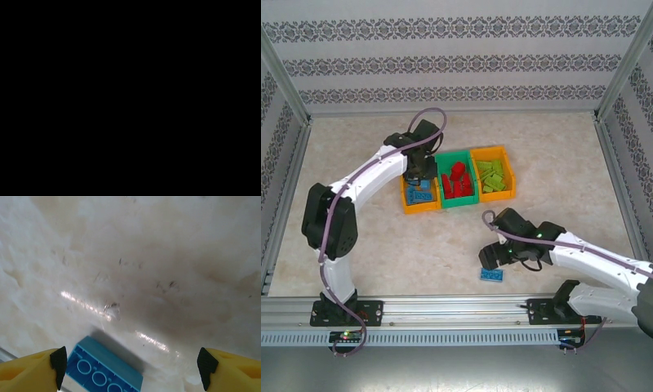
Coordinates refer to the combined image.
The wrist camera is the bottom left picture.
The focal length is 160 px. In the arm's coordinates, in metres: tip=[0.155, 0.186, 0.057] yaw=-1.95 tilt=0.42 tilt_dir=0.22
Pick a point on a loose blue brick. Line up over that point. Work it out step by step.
Loose blue brick: pixel (104, 372)
Going straight down, the gripper lands at: (144, 329)
Offset right in the picture ~ -0.031 m
Offset up in the picture ~ -0.033 m
Picture right, in the arm's axes = (cos(yaw), sin(yaw)) = (cos(-1.95), sin(-1.95)) = (-0.370, -0.929)
Picture up, in the arm's axes = (-sin(yaw), cos(yaw)) = (0.929, -0.370)
Move = offset right * picture right + offset up * picture up = -0.031 * (-0.370, -0.929) + (-0.033) * (0.929, -0.370) = (-0.019, 0.041) m
Target = tip + move = (0.155, 0.186) + (-0.019, 0.041) = (0.136, 0.227) m
Length of the move = sqrt((-0.019)**2 + 0.041**2) = 0.045 m
Lined up to begin with (within 0.02 m)? 0.045 >= 0.02, so no
